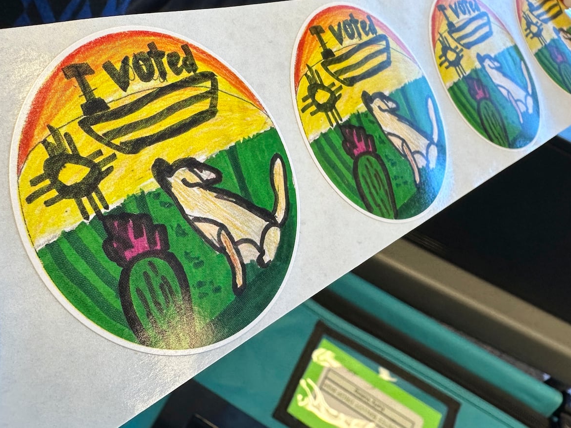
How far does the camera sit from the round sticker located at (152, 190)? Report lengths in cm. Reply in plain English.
The distance between the lens and the round sticker located at (152, 190) is 9.2 cm.
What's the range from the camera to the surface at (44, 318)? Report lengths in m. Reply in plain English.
From the lens, the surface at (44, 318) is about 0.081 m away.
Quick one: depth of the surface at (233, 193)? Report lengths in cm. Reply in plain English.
Relative to the camera, the surface at (233, 193) sits at a depth of 9.9 cm.
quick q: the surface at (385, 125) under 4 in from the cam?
No.
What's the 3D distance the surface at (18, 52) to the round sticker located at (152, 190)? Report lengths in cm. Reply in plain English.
The distance separating the surface at (18, 52) and the round sticker located at (152, 190) is roughly 2.8 cm.
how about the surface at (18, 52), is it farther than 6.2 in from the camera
No.
